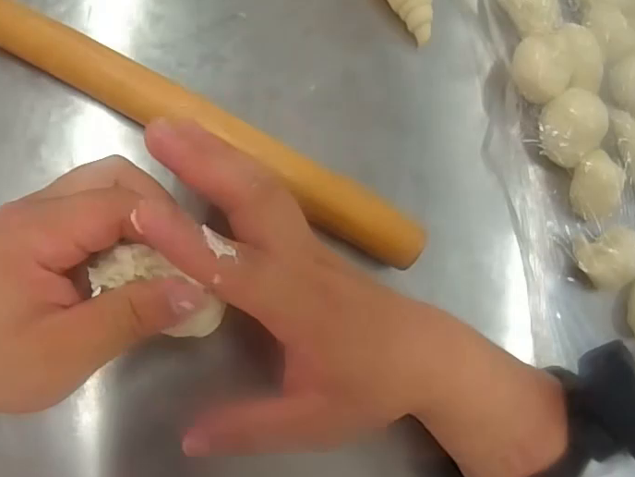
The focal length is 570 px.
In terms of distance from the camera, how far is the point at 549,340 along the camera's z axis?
364 millimetres

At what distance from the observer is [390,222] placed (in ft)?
0.960

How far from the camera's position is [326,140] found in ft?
1.039

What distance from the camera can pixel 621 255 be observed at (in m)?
0.358

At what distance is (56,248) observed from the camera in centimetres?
17.6

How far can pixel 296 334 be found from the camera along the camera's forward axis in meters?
0.211

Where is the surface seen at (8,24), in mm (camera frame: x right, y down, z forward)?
(-160, -115, 251)

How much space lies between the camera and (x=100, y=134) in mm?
275

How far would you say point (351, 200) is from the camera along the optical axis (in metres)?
0.286

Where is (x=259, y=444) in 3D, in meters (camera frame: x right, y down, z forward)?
(-0.021, 0.083, 0.217)

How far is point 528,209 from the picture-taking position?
0.357 m
